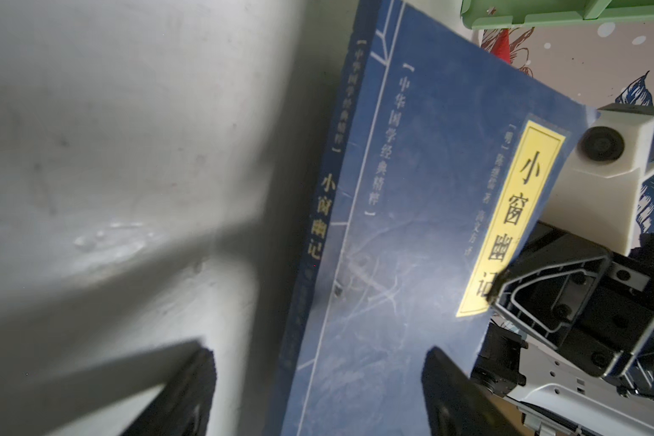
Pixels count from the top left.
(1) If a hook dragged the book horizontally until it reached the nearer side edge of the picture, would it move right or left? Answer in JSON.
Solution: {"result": "right"}
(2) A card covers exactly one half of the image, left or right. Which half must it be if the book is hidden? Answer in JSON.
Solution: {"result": "right"}
